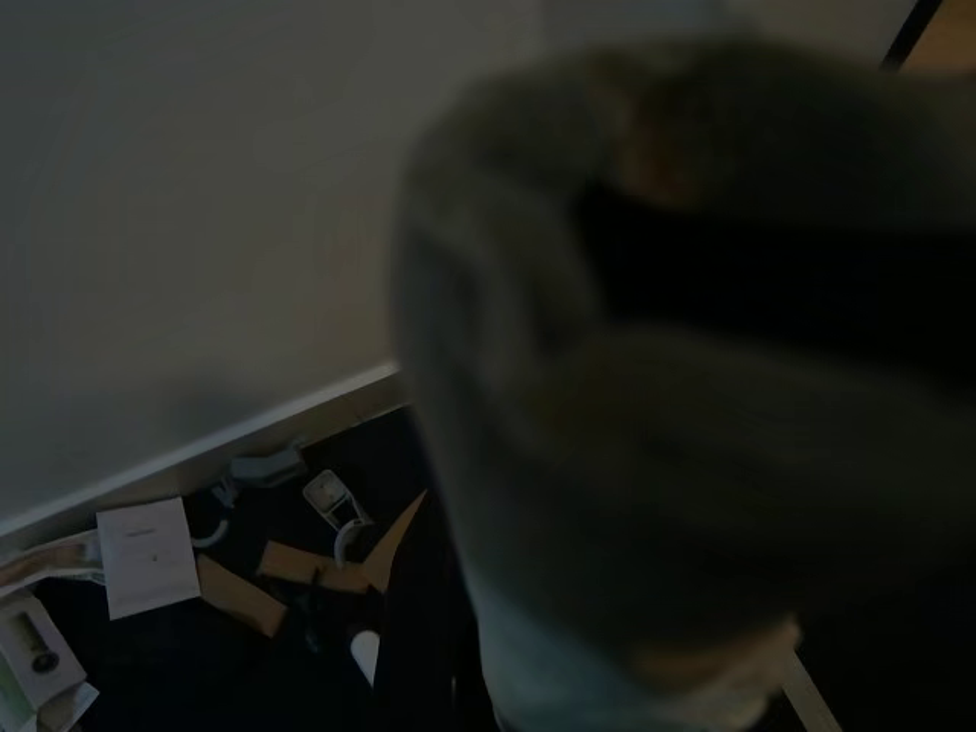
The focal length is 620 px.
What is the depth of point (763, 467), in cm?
6.9
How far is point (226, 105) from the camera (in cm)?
37.6
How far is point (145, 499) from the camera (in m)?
0.709
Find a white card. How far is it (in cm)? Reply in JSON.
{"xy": [147, 549], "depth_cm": 68.4}
